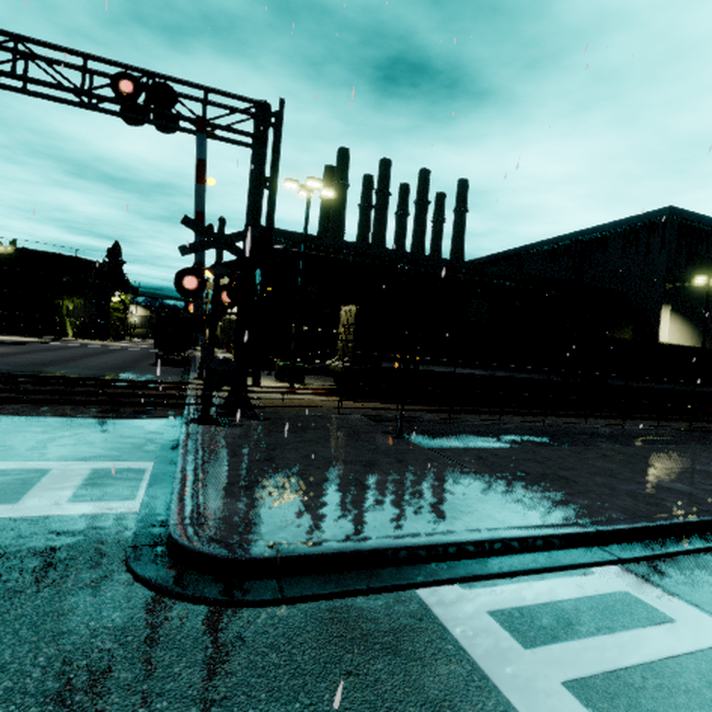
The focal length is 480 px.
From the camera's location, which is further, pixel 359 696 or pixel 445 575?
pixel 445 575

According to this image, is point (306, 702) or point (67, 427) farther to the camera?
point (67, 427)

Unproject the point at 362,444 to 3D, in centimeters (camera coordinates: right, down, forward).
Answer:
(21, 206, 1121)

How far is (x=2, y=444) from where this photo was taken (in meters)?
10.1

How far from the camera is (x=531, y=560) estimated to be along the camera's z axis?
5721 millimetres

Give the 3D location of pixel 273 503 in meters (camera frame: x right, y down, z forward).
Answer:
(-1.08, 2.01, 6.71)

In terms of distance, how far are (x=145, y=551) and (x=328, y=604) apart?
85.4 inches

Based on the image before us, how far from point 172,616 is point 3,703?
4.09 ft

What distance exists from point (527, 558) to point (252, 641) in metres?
3.41

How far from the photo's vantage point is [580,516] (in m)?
6.86

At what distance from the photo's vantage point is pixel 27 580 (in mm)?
4892

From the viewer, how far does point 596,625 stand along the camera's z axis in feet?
14.7

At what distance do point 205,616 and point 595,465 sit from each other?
9.22 meters

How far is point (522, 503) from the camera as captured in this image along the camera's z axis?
7393 mm

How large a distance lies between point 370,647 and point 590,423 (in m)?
18.1

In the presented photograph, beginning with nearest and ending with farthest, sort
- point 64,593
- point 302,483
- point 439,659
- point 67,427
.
point 439,659 → point 64,593 → point 302,483 → point 67,427

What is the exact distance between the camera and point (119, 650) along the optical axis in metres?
3.88

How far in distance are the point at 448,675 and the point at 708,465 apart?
11.5 meters

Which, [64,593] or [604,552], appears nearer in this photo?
[64,593]

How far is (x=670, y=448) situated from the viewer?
45.3ft

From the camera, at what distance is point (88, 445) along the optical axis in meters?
10.4

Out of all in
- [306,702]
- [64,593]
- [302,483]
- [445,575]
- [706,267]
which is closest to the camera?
[306,702]

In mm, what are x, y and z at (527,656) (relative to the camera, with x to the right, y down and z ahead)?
(1457, 2543, 3949)
